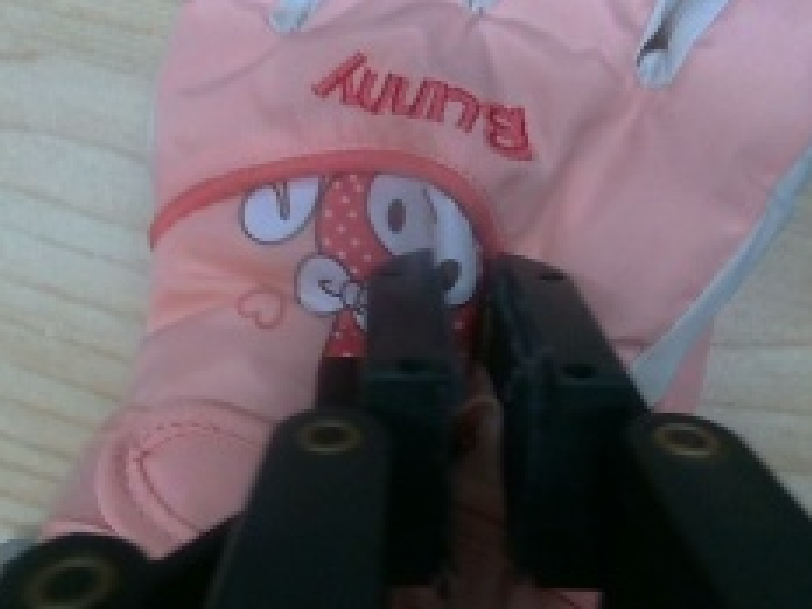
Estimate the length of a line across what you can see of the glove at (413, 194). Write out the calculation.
True size ≈ 8.9 cm
Opposite edges: (159, 130), (739, 278)
Size in the image = √((739 − 159)² + (278 − 130)²) = 599 px
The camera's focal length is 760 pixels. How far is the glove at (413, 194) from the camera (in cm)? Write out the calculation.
Distance from the camera = focal length × true size ÷ size in the image = 760 × 8.9 ÷ 599 = 11.3 cm
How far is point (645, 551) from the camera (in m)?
0.066
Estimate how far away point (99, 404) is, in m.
0.131
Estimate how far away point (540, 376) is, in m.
0.079
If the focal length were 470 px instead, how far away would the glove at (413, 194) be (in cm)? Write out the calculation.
Distance from the camera = focal length × true size ÷ size in the image = 470 × 8.9 ÷ 599 = 7.0 cm
